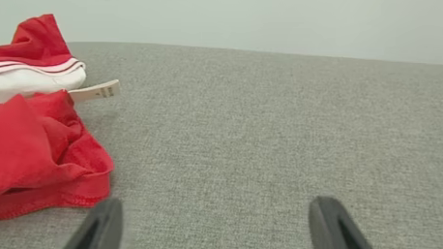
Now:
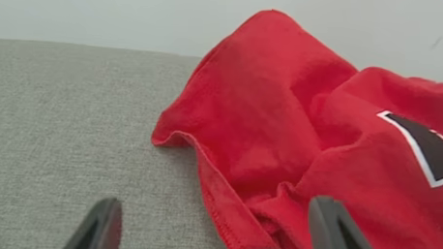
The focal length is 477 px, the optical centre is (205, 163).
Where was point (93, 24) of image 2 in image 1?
[187, 26]
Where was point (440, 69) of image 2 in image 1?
out of view
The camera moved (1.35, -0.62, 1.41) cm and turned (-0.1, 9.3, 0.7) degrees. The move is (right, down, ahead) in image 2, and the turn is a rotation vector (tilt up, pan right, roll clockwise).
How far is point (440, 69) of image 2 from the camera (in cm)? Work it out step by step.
In image 1: out of view, so can't triangulate
Estimated depth ~ 62.4 cm
